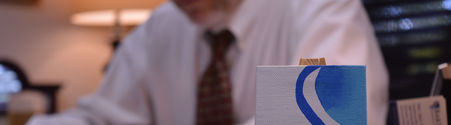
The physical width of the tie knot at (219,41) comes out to 4.2 centimetres.
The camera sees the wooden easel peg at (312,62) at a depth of 31.0 centimetres.
